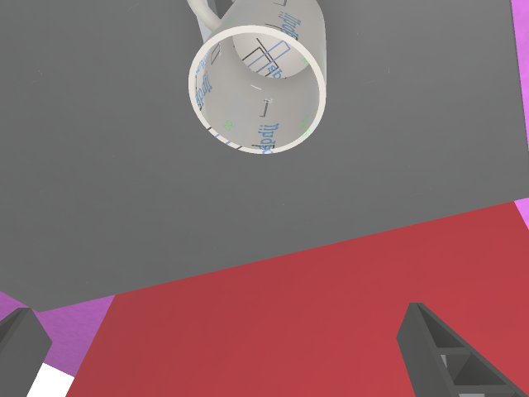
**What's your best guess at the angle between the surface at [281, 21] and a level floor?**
90°.

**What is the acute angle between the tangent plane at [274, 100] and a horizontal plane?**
88°.

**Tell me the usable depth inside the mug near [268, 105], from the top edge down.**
4.7 inches.

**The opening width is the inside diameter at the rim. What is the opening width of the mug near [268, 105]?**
3.5 inches.

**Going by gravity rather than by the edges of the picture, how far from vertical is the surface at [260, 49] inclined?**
90°.

